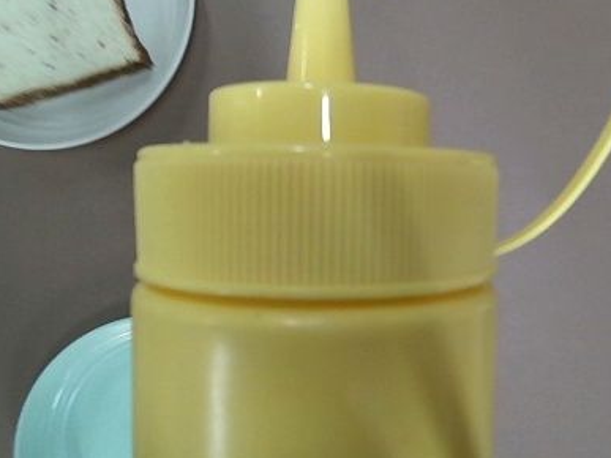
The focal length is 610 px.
(1) What distance is the yellow plastic squeeze bottle at (313,382) from the camera at?
(A) 71 millimetres (B) 35 millimetres (C) 147 millimetres
Solution: (A) 71 millimetres
(2) Pixel (226,180) or pixel (100,428): which one is nearer the camera?
(A) pixel (100,428) (B) pixel (226,180)
Solution: (B) pixel (226,180)
(3) How far away from the viewer does pixel (95,343) sit?
(A) 219 millimetres (B) 416 millimetres
Solution: (B) 416 millimetres
(4) In this image, which is closer: pixel (354,430) or pixel (498,375)?
(A) pixel (354,430) (B) pixel (498,375)
Solution: (A) pixel (354,430)
(5) How far into the scene is pixel (302,207), counting from the camera?
(A) 70 millimetres (B) 98 millimetres
Solution: (A) 70 millimetres
(6) Looking at this photo, what's the depth of pixel (153,236)?
(A) 80 millimetres (B) 150 millimetres
Solution: (A) 80 millimetres
(7) Now find how far the yellow plastic squeeze bottle at (313,382) is from pixel (498,375).
(A) 188 millimetres (B) 130 millimetres (C) 388 millimetres (D) 270 millimetres
Solution: (C) 388 millimetres
